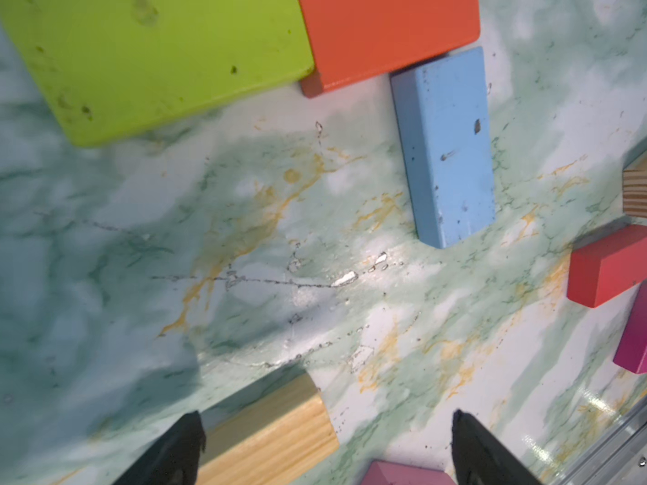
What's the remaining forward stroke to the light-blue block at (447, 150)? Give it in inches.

Around 1.9 inches.

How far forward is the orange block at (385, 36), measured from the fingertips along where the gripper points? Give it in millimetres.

Around 42 millimetres.

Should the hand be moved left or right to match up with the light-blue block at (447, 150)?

Right.

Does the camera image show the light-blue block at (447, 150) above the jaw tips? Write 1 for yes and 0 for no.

1.

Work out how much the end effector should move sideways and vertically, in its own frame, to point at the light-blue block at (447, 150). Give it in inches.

Right: 1.7 inches, then up: 2.8 inches.

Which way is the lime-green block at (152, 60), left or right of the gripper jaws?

Left.

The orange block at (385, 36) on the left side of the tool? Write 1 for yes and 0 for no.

0

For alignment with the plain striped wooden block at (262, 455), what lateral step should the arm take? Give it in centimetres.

Left: 2.1 centimetres.

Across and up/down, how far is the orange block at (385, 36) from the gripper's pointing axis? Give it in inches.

Right: 0.7 inches, then up: 4.0 inches.

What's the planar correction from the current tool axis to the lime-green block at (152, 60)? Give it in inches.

Left: 1.5 inches, then up: 3.7 inches.

